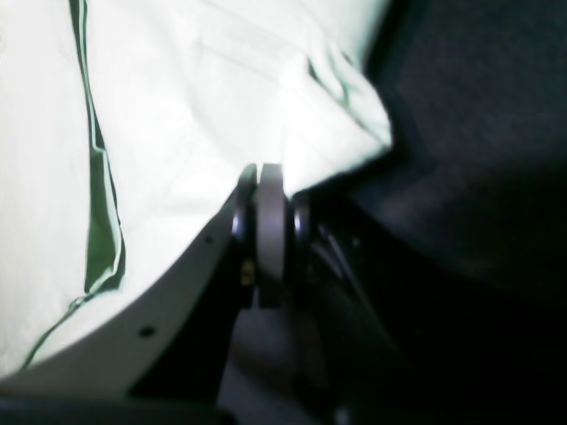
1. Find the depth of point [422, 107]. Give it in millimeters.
90 millimeters, roughly.
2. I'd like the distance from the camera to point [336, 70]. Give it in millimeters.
99 millimeters.
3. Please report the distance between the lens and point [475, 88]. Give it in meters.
I'd say 0.082 meters.
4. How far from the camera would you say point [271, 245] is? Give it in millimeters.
Around 92 millimeters.
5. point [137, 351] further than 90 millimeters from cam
Nope
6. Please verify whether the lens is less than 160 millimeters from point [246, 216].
Yep
